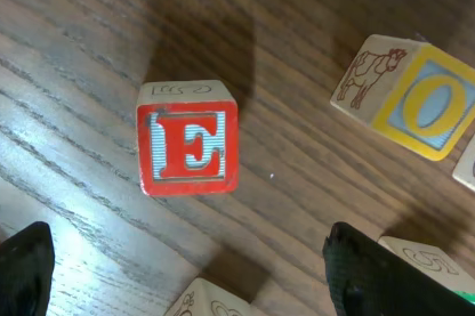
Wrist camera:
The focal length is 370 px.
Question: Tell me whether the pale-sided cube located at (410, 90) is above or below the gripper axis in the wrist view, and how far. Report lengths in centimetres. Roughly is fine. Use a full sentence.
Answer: The up/down offset of the pale-sided cube located at (410, 90) from the tool axis, in the tool frame, is 3 cm up.

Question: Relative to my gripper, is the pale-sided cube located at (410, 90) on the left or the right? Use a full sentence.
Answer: To grasp the pale-sided cube located at (410, 90), the jaws have to slide right.

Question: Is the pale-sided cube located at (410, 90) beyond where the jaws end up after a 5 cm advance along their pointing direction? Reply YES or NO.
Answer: NO

